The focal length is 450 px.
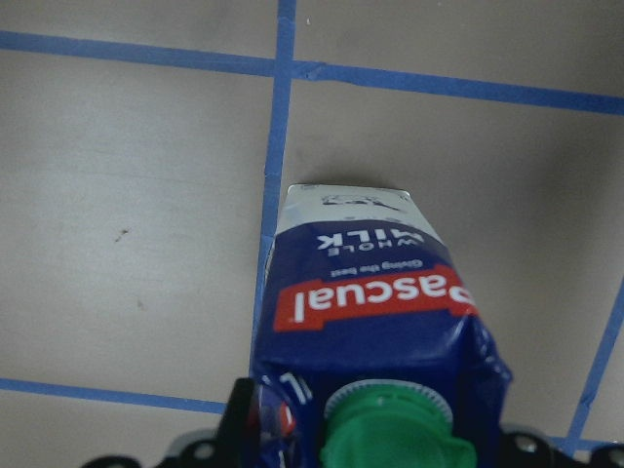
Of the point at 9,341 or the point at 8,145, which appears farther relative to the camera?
the point at 9,341

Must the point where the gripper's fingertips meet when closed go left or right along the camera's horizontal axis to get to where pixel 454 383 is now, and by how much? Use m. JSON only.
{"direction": "right", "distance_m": 0.024}

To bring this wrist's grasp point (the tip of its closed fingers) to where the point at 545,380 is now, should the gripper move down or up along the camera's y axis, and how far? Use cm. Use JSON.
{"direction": "down", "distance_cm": 4.7}

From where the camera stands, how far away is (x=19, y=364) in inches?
12.84

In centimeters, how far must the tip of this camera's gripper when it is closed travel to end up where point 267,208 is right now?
15.2

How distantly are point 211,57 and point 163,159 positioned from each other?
68mm

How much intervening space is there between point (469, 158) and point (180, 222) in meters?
0.184

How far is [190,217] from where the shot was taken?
28.8 cm

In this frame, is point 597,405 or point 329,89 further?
point 597,405

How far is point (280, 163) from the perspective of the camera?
276 millimetres

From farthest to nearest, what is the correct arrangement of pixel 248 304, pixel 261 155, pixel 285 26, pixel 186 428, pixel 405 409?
pixel 186 428 > pixel 248 304 > pixel 261 155 > pixel 285 26 > pixel 405 409

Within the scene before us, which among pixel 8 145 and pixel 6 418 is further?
pixel 6 418

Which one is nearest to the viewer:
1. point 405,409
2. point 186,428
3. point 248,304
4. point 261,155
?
point 405,409

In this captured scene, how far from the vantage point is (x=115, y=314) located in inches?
12.26

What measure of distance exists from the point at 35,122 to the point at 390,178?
8.59 inches

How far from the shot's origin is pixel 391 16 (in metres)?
0.249

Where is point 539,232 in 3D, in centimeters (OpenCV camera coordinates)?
(14.1, 0.1, 28.5)

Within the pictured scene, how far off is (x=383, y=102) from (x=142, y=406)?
0.275m

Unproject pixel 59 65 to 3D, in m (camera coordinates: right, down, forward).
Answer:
(-0.150, -0.096, 0.261)

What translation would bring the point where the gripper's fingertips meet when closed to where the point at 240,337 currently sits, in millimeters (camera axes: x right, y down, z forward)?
(-65, 15, 155)

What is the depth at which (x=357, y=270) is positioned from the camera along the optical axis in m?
0.134

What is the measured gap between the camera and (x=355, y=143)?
0.271 m

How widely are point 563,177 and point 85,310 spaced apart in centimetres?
32.4

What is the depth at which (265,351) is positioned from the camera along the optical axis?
0.369ft

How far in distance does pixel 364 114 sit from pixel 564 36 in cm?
11.8

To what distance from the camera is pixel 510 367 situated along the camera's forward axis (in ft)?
1.041

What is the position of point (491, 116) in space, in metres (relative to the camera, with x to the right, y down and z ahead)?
(0.102, -0.067, 0.264)
